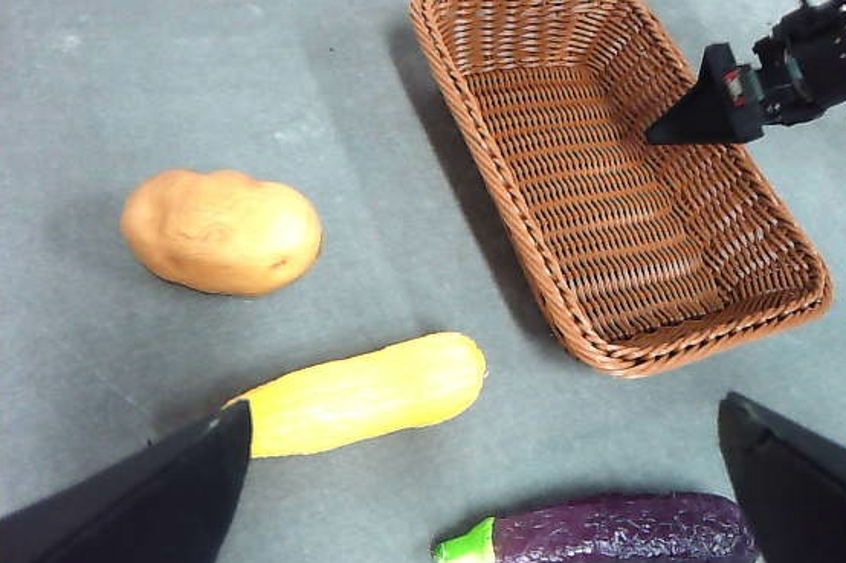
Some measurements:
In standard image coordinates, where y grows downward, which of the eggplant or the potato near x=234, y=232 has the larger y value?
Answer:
the eggplant
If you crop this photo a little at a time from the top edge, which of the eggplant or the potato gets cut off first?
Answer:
the potato
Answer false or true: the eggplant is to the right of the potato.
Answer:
true
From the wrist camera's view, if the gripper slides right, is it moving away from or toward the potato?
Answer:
away from
